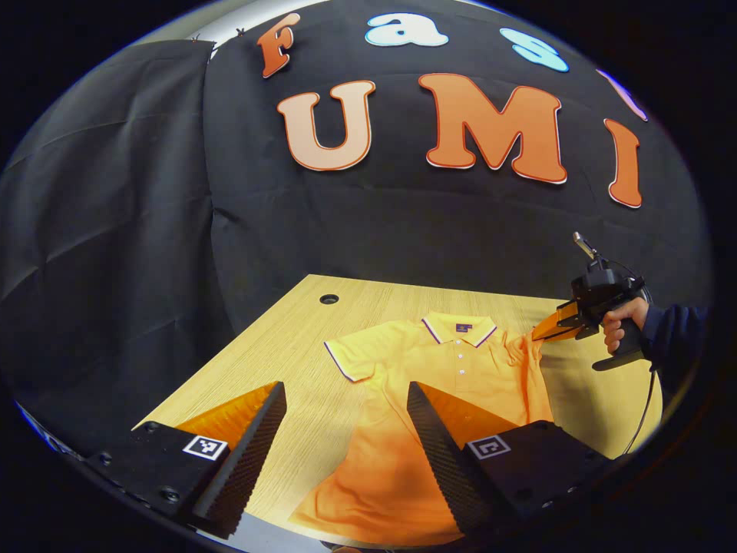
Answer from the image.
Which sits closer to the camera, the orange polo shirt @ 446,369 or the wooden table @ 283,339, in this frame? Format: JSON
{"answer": "orange polo shirt"}

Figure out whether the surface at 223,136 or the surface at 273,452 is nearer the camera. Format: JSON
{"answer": "surface at 273,452"}

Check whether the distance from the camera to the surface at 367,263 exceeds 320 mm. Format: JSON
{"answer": true}

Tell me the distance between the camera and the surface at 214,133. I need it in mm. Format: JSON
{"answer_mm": 631}

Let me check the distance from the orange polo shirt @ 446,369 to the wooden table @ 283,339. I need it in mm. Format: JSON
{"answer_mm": 367}

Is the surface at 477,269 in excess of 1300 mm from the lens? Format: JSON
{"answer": false}

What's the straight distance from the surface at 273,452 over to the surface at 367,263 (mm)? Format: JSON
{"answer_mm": 625}

